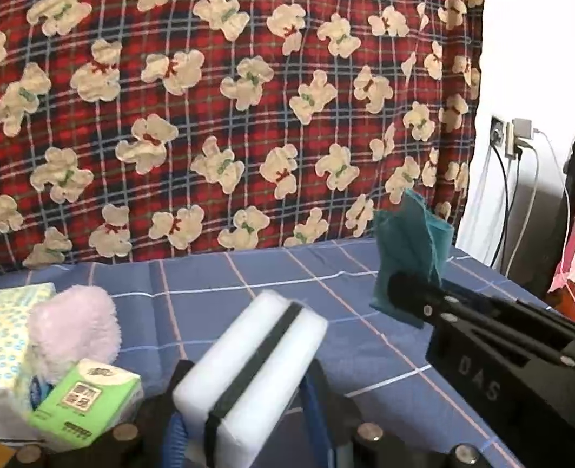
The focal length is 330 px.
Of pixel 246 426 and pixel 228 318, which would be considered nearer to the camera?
pixel 246 426

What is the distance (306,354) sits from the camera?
0.323 feet

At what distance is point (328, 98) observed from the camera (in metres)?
0.47

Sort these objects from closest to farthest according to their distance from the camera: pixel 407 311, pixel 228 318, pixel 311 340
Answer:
pixel 311 340
pixel 407 311
pixel 228 318

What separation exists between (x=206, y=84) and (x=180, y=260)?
0.760 feet

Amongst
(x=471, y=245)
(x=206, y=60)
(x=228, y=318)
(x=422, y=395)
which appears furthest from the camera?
(x=471, y=245)

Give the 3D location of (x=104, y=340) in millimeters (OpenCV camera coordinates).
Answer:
(-134, 75, 206)

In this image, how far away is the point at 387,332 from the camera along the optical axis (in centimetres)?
30.6

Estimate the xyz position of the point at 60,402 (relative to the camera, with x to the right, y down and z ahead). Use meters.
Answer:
(-0.133, 0.096, 0.142)

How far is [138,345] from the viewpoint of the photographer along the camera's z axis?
245 millimetres

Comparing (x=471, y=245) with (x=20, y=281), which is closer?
(x=20, y=281)

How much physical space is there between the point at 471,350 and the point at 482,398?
0.02m

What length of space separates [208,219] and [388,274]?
1.040ft

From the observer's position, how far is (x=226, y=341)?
0.308ft

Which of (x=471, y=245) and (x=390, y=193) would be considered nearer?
(x=390, y=193)

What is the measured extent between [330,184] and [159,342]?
0.36 m

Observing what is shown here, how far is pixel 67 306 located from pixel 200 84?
0.30 m

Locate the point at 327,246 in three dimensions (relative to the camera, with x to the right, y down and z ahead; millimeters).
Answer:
(63, 19, 517)

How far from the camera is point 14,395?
12.0cm

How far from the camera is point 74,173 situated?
0.33 meters

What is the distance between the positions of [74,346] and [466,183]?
2.306 ft

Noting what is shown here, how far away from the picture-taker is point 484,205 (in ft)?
2.41

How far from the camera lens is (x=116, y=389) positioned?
0.17m
